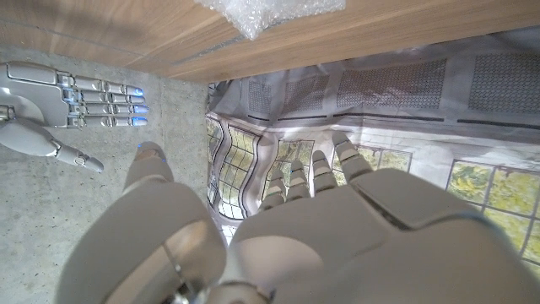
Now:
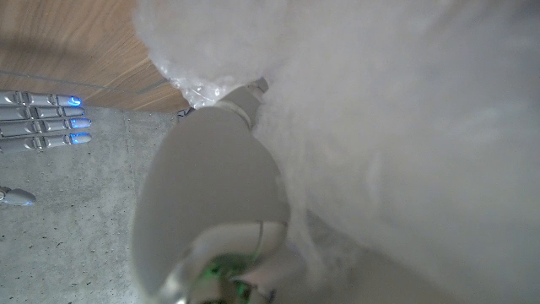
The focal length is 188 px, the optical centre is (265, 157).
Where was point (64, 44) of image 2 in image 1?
[110, 17]
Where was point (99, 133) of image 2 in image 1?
hidden
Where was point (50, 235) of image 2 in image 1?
[95, 177]
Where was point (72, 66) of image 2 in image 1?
[117, 35]
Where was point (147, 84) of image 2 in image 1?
[181, 56]
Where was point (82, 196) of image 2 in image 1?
[121, 149]
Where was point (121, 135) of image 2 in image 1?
[157, 100]
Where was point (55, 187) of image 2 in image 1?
[101, 138]
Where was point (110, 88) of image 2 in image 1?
[148, 56]
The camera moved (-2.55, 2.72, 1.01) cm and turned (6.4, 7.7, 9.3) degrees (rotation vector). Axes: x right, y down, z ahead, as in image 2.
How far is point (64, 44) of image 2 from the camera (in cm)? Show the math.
In image 1: (110, 17)
Lens distortion: small, but non-square pixels can throw off triangulation
Estimated depth ≈ 31.6 cm
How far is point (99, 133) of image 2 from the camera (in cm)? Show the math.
In image 1: hidden, so can't triangulate
Estimated depth ≈ 67.6 cm
